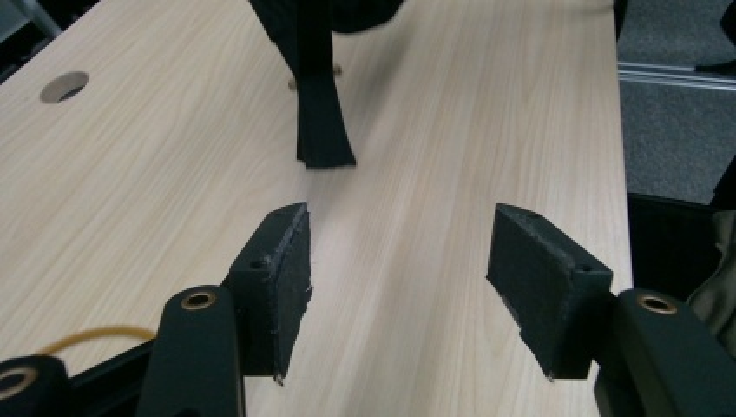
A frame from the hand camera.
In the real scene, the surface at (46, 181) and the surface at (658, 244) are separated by 22 in, point to point.
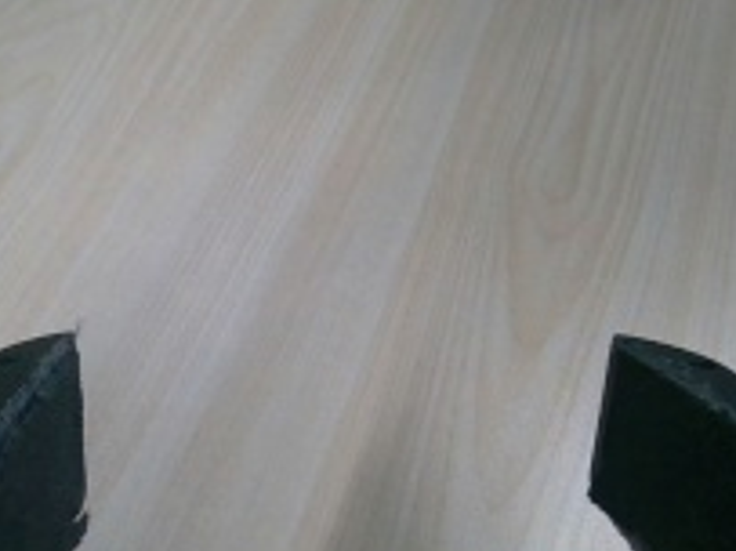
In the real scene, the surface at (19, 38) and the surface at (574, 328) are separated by 8 in, point to point.
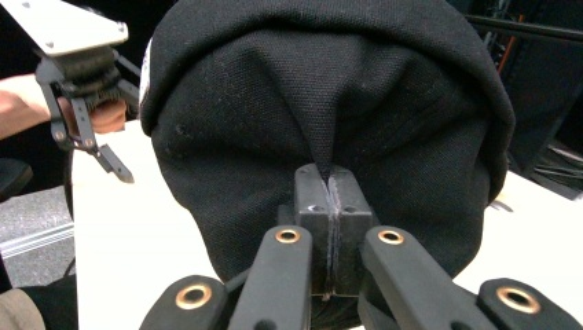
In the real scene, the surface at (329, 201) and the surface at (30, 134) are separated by 53 in, point to point.
